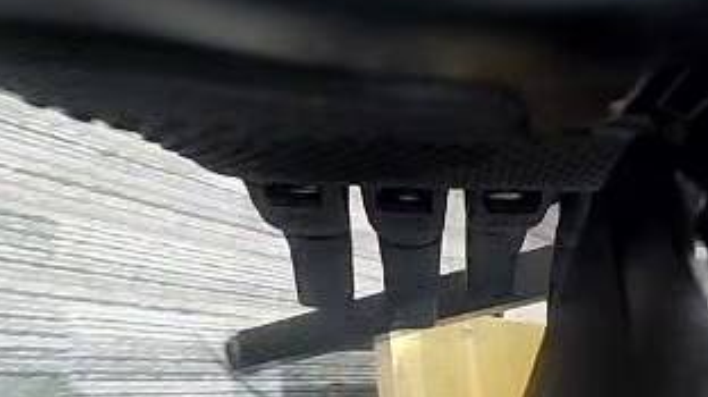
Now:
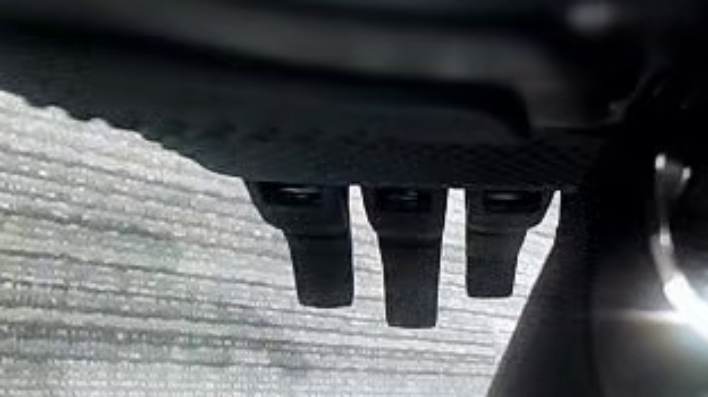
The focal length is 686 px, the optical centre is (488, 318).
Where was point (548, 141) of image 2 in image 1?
on the gripper
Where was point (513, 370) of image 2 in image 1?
on the gripper
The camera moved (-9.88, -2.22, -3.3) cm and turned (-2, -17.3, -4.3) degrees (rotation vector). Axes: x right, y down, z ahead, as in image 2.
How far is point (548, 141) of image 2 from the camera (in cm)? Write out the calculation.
Same point in image 1: it moves with the camera, so can't triangulate
Depth by eye ~ 7.1 cm
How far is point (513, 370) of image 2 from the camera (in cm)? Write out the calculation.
Same point in image 1: it moves with the camera, so can't triangulate
Depth by eye ~ 7.1 cm
